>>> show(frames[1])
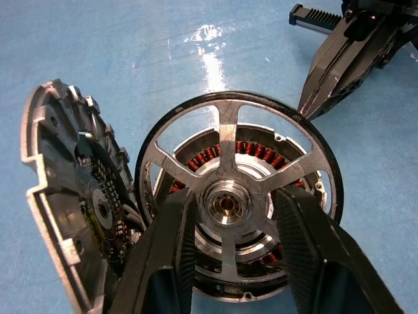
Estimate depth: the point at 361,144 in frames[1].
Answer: Approximately 17.6 cm
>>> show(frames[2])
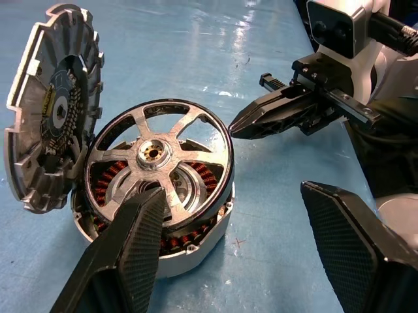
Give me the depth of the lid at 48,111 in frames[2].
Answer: Approximately 9.8 cm
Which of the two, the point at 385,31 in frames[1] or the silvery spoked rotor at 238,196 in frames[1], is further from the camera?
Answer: The point at 385,31 in frames[1]
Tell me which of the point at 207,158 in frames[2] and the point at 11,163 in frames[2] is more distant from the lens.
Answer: The point at 207,158 in frames[2]
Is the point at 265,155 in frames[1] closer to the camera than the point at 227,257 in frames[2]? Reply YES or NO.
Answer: YES
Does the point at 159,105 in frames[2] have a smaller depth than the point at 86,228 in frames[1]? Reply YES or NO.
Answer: NO
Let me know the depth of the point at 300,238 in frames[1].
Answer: Approximately 7.1 cm
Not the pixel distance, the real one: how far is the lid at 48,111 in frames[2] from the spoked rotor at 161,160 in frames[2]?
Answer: Approximately 5.1 cm
